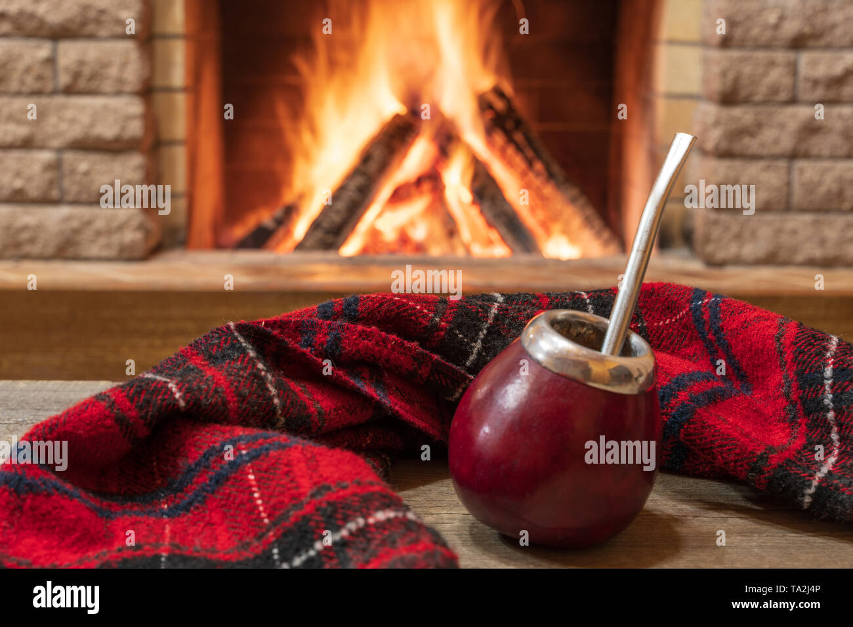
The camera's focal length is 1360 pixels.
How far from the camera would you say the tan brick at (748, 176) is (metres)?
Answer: 1.649 m
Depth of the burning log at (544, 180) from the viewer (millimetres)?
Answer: 1897 mm
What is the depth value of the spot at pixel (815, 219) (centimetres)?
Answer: 165.4 cm
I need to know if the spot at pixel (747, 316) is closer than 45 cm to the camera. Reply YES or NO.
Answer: NO
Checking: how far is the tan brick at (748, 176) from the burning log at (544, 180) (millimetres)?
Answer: 335 mm
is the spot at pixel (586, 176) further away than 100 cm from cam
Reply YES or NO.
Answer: YES
